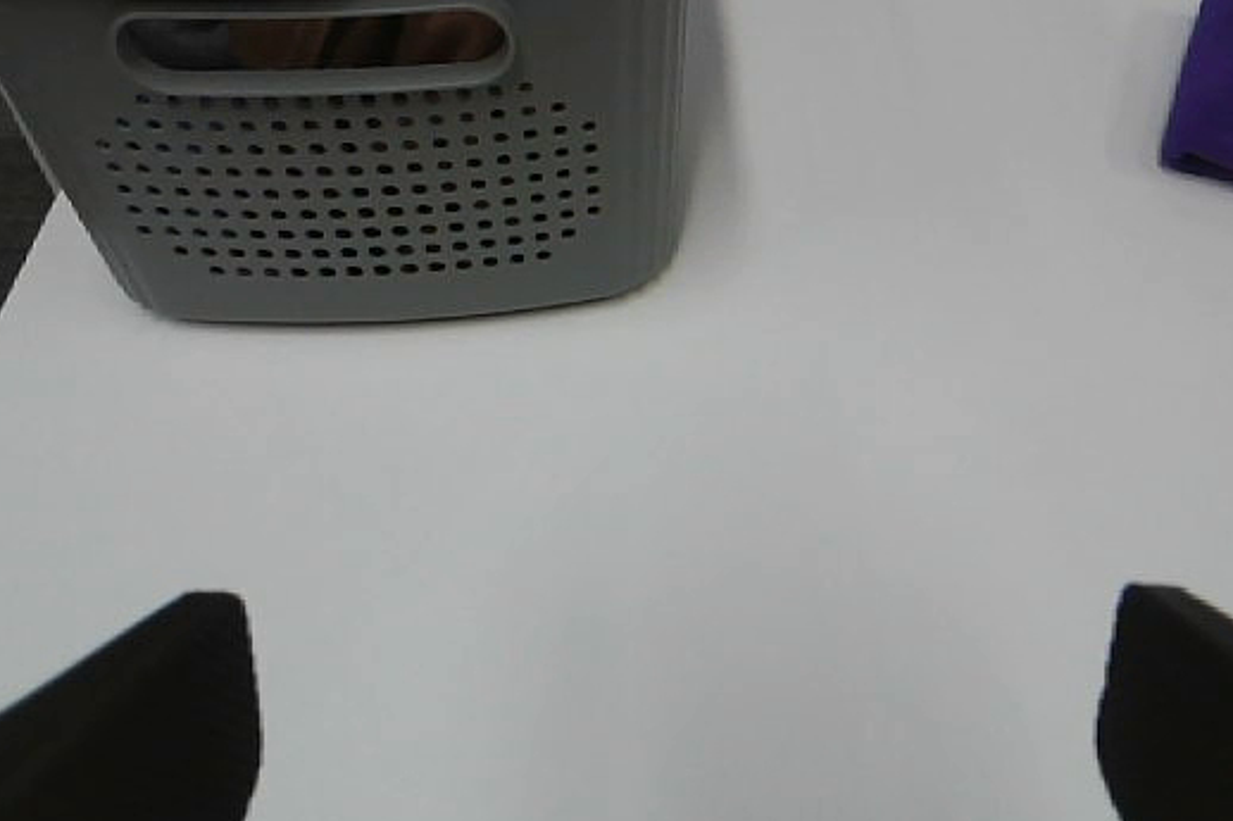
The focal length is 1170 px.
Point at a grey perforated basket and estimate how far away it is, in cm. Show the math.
Location: (498, 184)
Edges: (40, 153), (681, 65)
Size in pixels = sqrt((681 - 40)^2 + (153 - 65)^2) = 647 px
Real size ≈ 22.0 cm
Depth = focal length * real size / size in pixels = 1170 * 22.0 / 647 = 39.8 cm
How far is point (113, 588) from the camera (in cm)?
39.6
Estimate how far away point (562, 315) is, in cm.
47.9
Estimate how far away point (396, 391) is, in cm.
45.3
